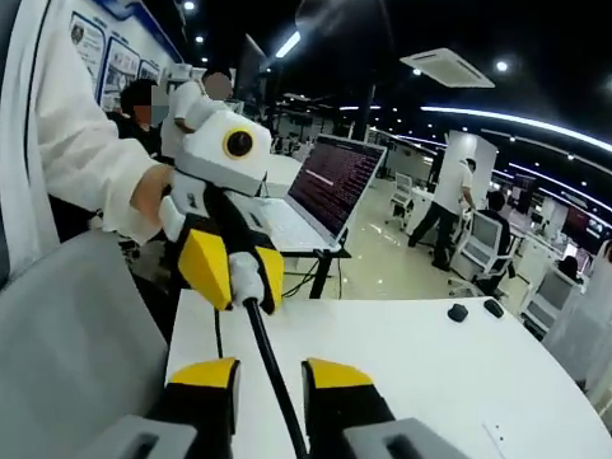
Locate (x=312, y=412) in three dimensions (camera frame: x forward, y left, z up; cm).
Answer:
(7.7, -0.4, -6.3)

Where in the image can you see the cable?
(270, 366)

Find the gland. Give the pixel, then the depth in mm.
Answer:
[242,280], 139 mm

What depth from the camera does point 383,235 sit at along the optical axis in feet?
13.14

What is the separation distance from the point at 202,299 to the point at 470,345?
2.338 feet

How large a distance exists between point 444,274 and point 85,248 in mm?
3672

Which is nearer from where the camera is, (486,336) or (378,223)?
(486,336)

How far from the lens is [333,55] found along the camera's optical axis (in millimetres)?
537

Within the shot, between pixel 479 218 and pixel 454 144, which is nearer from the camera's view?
pixel 479 218

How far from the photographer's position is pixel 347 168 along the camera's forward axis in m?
0.63

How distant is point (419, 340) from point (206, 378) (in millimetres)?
638

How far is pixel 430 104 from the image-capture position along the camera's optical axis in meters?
4.62

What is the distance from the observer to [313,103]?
484.0 centimetres

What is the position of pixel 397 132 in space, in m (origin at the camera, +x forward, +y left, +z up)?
(5.589, -2.115, 2.191)

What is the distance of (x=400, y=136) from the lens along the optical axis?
5600 mm

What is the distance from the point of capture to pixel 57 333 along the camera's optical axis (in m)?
0.17

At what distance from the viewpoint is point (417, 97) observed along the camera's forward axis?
461.0 centimetres

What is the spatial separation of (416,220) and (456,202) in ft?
3.16

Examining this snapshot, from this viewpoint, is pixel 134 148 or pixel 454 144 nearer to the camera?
pixel 134 148
